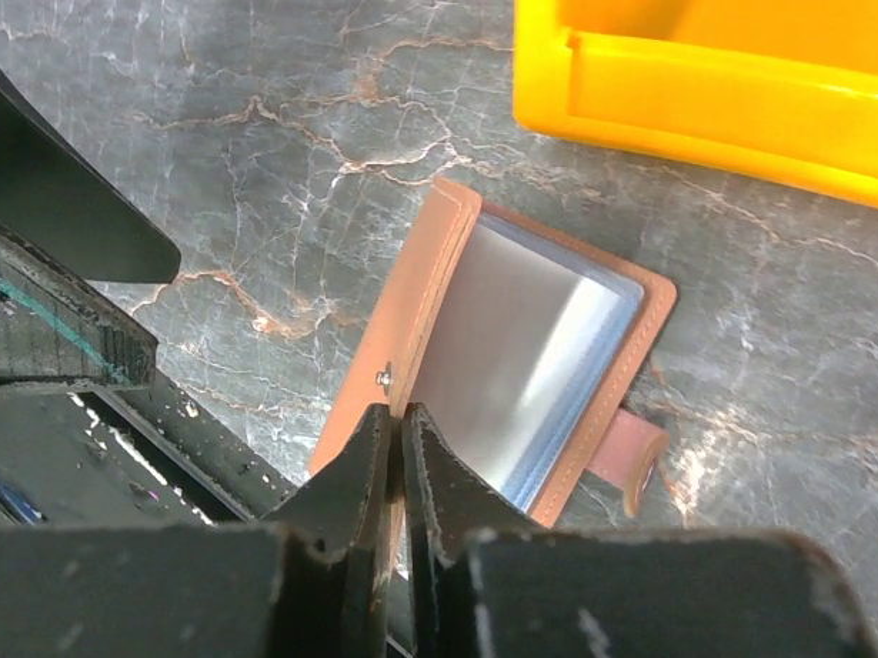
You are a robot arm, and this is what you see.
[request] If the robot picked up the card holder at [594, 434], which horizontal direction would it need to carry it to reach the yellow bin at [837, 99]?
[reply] right
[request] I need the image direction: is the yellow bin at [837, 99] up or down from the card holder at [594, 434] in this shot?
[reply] up
